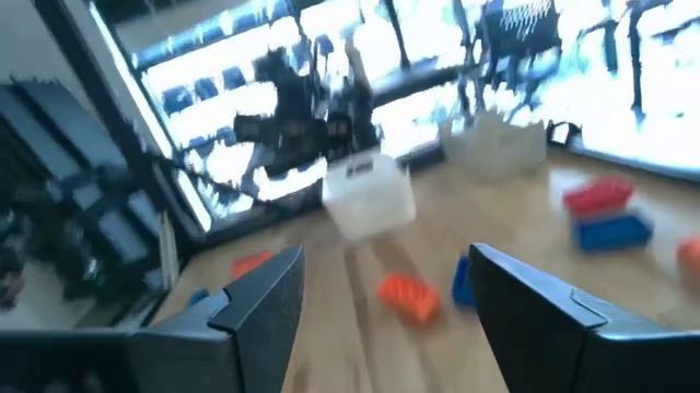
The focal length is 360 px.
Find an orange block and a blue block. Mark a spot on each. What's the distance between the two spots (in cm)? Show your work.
Orange block: pixel (405, 293), depth ≈ 37.2 cm
Blue block: pixel (606, 234), depth ≈ 35.0 cm
Difference in the image plane ≈ 20.8 cm
Depth difference = 37.2 − 35.0 = 2.2 cm
Total distance = √(difference in the image plane² + depth difference²) = √(20.8² + 2.2²) = 20.9 cm
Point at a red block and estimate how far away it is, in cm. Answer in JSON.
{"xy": [604, 195], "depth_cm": 41.1}
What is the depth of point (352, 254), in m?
0.53
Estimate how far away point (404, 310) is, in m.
0.36
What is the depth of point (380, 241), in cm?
53.8
